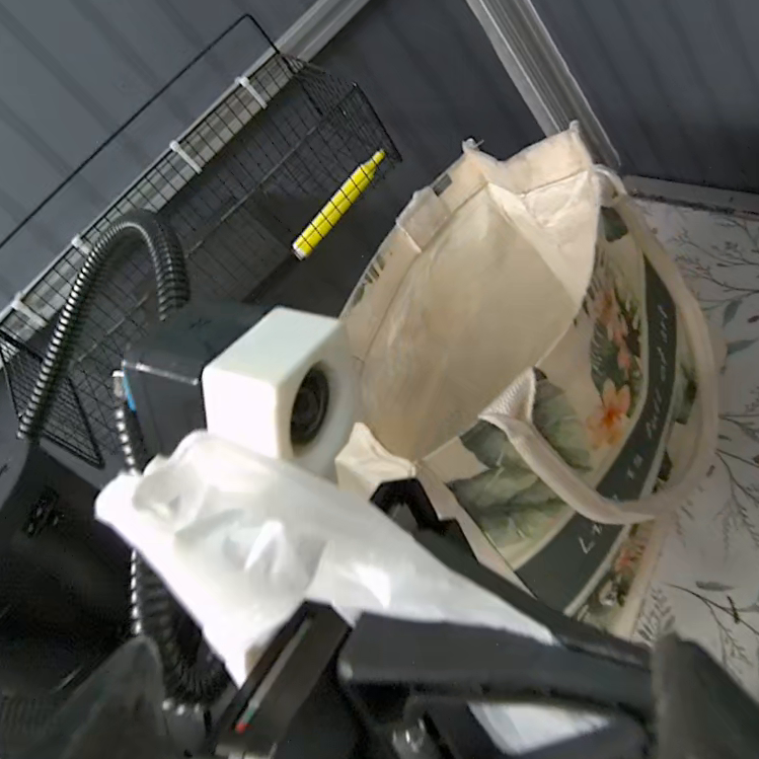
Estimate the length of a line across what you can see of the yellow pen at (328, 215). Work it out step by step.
Real size ≈ 12.0 cm
Opposite edges: (295, 255), (384, 151)
Size in the image = √((384 - 295)² + (255 - 151)²) = 137 px
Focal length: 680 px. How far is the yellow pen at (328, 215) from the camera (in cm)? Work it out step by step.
Depth = focal length × real size / size in the image = 680 × 12.0 / 137 = 59.6 cm
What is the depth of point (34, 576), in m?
0.193
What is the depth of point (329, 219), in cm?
60.0
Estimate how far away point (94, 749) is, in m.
0.073
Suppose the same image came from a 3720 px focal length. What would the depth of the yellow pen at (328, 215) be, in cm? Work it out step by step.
Depth = focal length × real size / size in the image = 3720 × 12.0 / 137 = 325.8 cm
